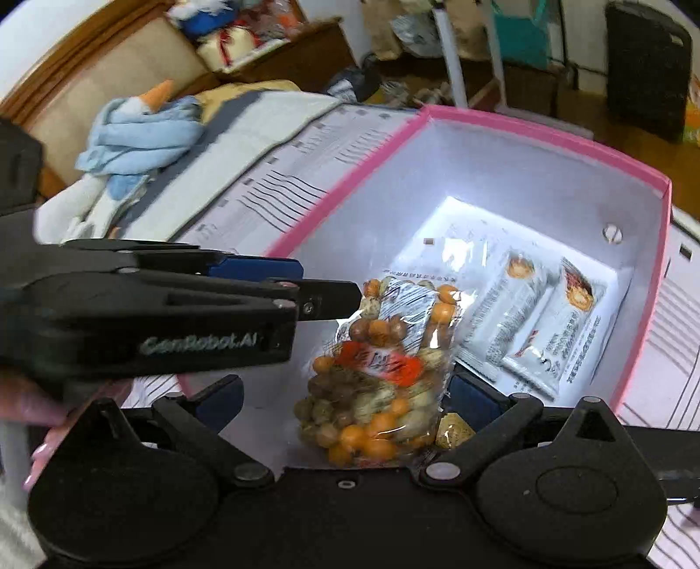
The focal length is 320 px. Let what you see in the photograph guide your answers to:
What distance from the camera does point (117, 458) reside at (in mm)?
50

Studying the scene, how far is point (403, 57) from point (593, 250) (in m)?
1.502

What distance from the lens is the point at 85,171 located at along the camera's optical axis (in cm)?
61.1

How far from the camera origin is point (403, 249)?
11.21 inches

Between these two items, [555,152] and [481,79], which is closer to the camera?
[555,152]

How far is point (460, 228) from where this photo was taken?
284mm

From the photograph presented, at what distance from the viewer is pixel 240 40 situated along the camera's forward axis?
774mm

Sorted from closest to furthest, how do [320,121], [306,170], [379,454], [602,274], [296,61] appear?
[379,454]
[602,274]
[306,170]
[320,121]
[296,61]

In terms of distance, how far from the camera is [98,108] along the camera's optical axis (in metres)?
0.656

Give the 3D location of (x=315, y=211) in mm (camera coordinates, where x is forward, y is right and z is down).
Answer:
(203, -20, -57)

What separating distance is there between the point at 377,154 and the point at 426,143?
5.7 centimetres

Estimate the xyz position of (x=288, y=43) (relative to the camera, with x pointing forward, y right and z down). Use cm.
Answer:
(77.4, -18.2, -80.5)

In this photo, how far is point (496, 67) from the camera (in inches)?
31.35

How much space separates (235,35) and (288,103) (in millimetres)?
530

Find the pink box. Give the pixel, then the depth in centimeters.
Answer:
(525,126), 18.6 centimeters

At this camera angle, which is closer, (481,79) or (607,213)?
(607,213)

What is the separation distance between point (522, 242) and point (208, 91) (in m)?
1.032

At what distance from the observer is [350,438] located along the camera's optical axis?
17.4cm
